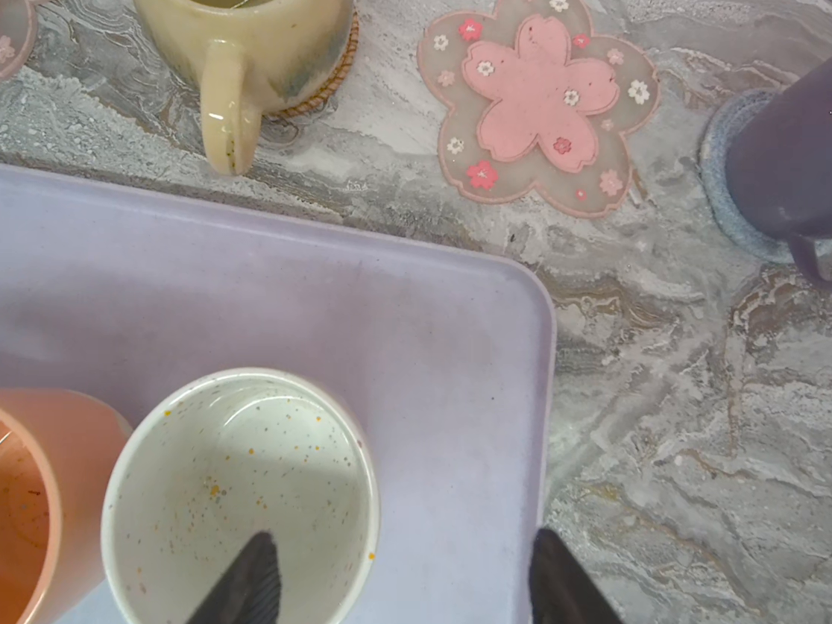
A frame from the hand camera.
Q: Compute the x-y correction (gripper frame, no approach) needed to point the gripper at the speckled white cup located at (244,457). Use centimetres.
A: Left 7.7 centimetres / down 9.8 centimetres.
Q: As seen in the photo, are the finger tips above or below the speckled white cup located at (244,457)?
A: Below.
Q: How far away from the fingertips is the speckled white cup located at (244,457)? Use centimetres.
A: About 17.5 centimetres.
